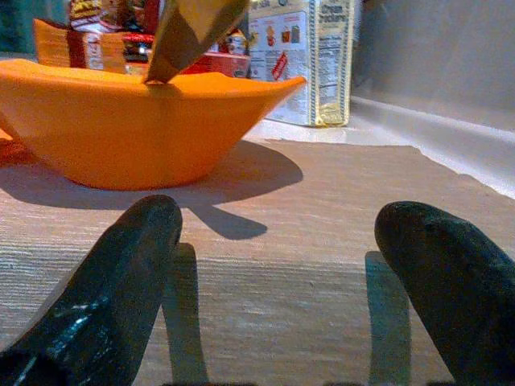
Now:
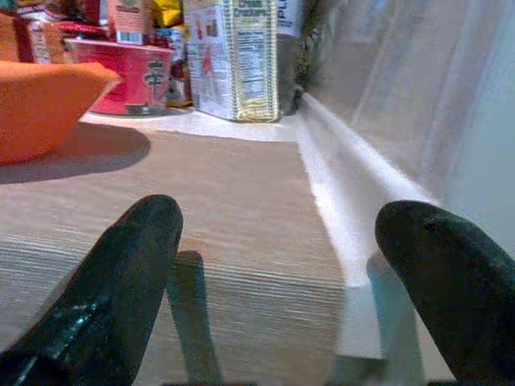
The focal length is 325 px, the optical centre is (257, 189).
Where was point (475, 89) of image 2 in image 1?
out of view
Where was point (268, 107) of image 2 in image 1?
[340, 111]
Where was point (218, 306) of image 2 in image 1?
out of view
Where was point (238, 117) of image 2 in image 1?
[316, 122]
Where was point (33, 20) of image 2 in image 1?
[88, 32]
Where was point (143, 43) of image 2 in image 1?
[218, 52]
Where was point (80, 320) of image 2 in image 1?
on the gripper
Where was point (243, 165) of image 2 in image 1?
[400, 170]
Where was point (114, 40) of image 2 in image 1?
hidden
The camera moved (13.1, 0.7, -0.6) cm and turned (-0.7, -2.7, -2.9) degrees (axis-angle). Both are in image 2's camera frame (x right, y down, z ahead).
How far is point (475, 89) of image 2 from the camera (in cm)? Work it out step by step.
Match in image 1: out of view, so can't triangulate
Depth ≈ 9.8 cm
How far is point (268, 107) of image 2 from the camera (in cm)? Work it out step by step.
Match in image 1: (340, 111)
Lens distortion: small
Without the rotation = (340, 111) rotated by (0.7, 2.7, 2.9) degrees = (361, 110)
Disparity in x = 361 - 268 = 93 px
Pixels from centre = 361 - 257 = 104 px
Depth = (focal length * move right - pixels from centre * move ahead) / disparity = (325 * 13.1 - 104 * (-0.6)) / 93 = (4257.5 - (-62.4)) / 93 = 4319.9 / 93 = 46.5 cm
